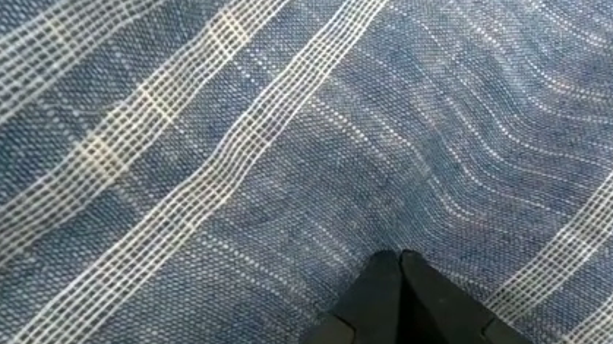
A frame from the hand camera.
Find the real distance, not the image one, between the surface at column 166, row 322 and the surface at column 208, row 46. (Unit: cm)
5.7 cm
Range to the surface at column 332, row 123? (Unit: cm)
11.1 cm
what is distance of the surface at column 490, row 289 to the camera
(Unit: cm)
10.4 cm
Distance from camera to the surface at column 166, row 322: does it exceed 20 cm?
no
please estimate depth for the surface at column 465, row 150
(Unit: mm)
118 mm
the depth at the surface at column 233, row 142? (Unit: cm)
10.4 cm
